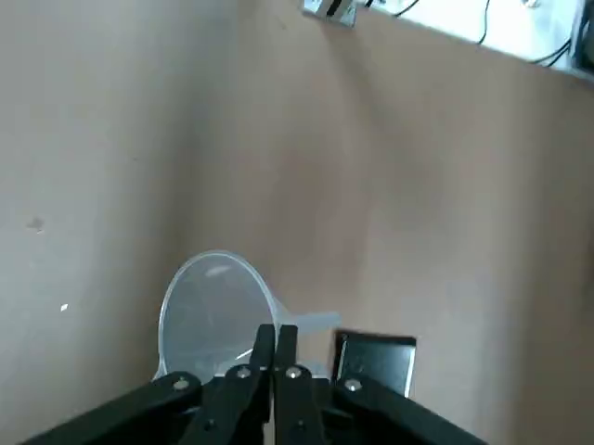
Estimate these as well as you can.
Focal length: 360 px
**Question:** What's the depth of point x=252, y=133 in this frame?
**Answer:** 50.8 cm

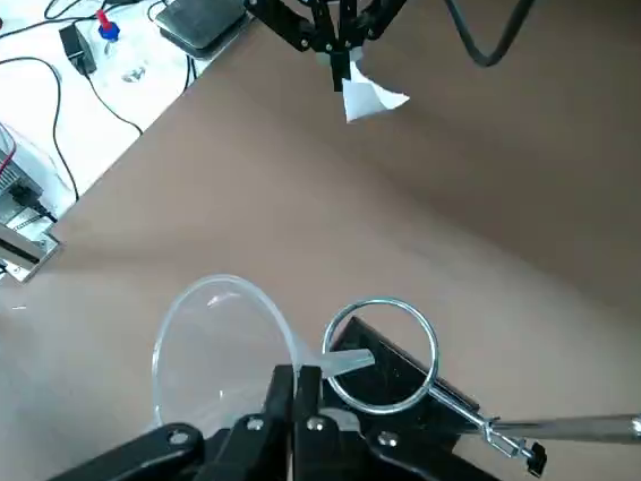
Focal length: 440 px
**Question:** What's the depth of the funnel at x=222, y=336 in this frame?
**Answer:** 21.9 cm

